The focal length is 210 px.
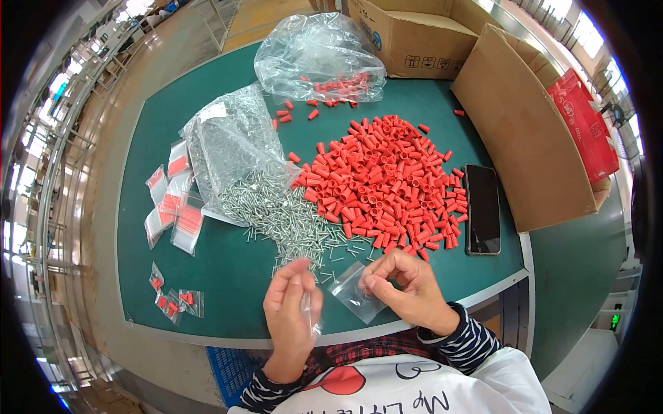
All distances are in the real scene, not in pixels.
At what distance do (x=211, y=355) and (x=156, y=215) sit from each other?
0.75 m

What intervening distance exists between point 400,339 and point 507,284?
22.9cm

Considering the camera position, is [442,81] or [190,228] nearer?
[190,228]

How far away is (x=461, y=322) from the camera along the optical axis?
0.21m

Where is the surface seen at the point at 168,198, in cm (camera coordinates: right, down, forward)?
(-32.5, -2.5, 35.1)

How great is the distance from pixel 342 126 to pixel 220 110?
23.0 centimetres

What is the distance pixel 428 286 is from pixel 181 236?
418 millimetres

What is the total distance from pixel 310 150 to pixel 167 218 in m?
0.33

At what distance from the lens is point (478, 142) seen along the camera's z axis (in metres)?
0.34

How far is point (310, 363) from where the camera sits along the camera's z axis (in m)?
0.32

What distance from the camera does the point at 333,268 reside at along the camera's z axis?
0.32m

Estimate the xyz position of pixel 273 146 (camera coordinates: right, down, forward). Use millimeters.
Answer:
(-88, -109, 338)

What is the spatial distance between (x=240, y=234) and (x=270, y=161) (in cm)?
13.5

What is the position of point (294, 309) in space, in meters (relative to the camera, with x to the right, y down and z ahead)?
(-0.036, 0.115, 0.226)

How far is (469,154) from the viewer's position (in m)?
0.34

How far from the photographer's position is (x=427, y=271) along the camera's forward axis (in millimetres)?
206

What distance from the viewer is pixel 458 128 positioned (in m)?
0.35

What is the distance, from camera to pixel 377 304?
23.9 cm

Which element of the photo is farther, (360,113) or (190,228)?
(360,113)

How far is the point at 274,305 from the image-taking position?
0.767ft
